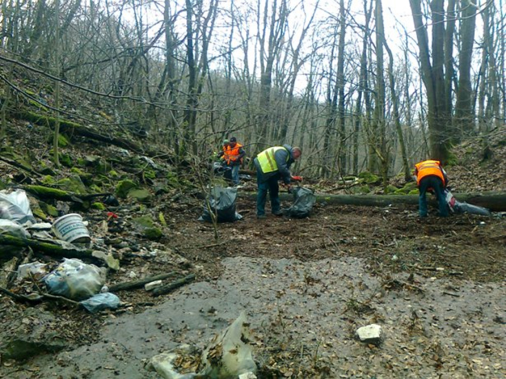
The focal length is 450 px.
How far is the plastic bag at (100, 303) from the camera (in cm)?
407.8
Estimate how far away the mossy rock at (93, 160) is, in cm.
939.8
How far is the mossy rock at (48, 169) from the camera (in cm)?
806.2
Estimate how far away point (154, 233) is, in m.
6.285
